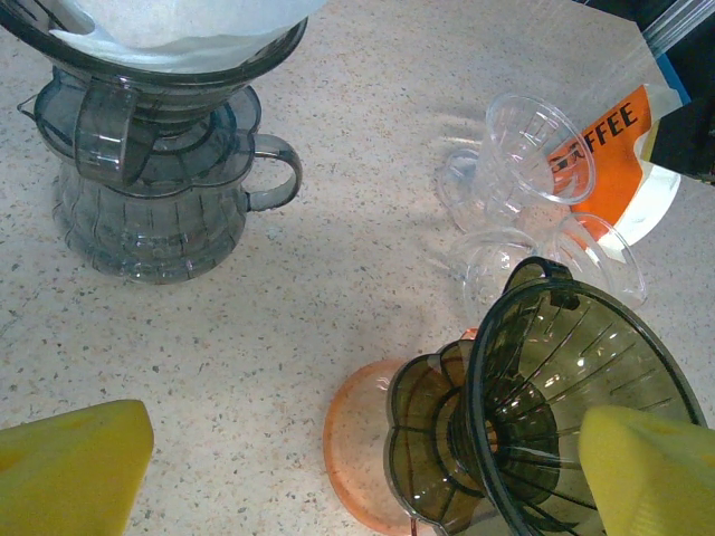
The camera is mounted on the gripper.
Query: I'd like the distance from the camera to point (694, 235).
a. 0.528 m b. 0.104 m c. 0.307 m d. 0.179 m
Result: a. 0.528 m
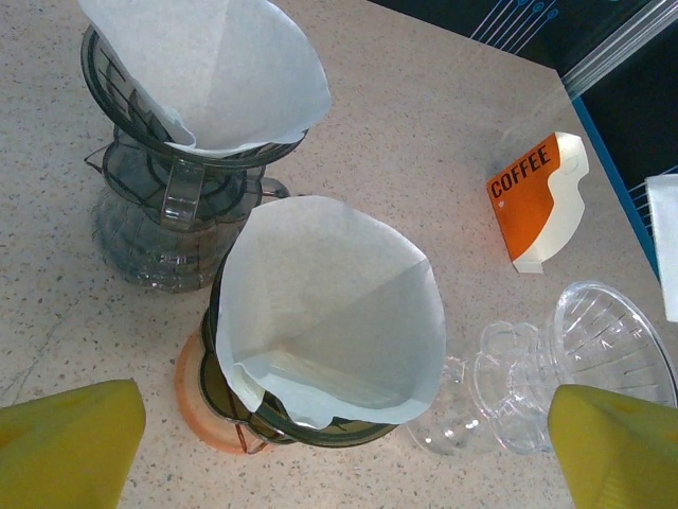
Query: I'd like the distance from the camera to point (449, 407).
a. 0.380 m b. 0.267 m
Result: a. 0.380 m
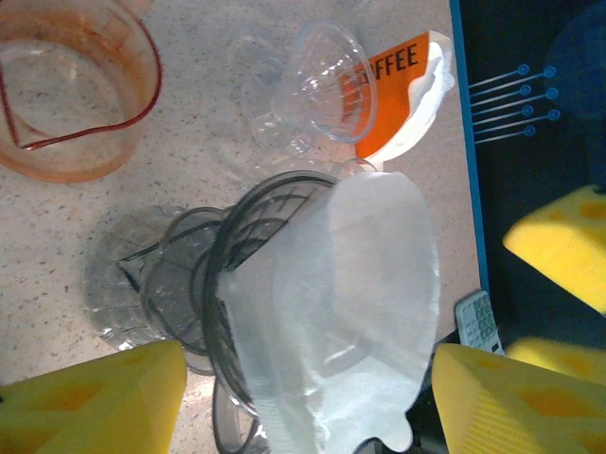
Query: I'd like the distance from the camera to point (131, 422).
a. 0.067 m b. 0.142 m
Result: a. 0.067 m
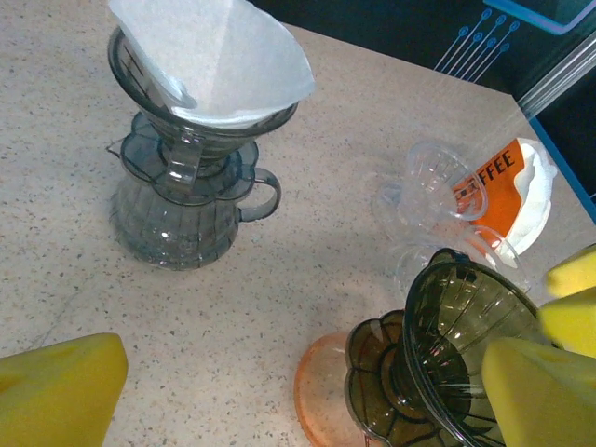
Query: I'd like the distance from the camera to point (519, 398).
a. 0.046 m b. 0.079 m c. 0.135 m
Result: b. 0.079 m
